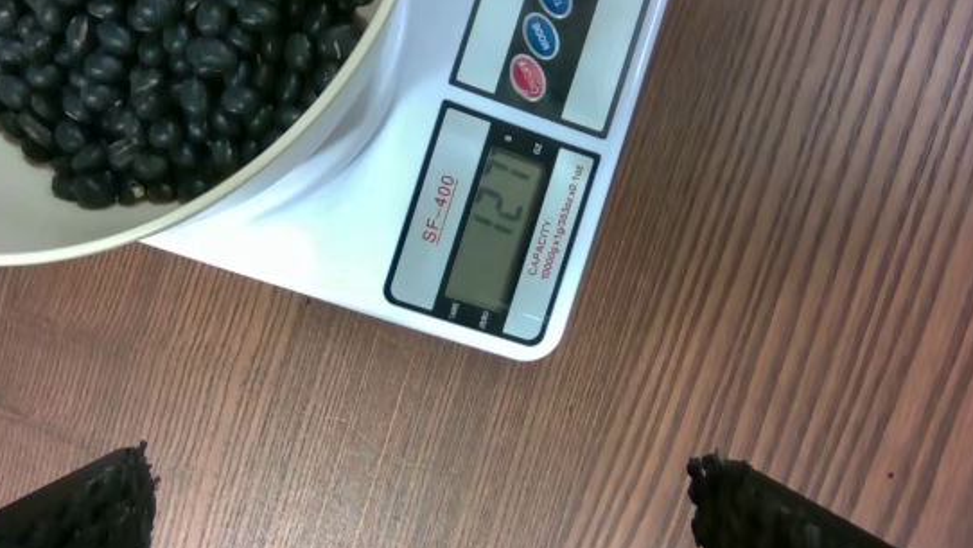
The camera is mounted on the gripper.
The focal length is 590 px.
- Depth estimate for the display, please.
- About 19.2 centimetres.
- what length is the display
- About 5.1 centimetres.
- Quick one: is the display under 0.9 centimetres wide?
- No.
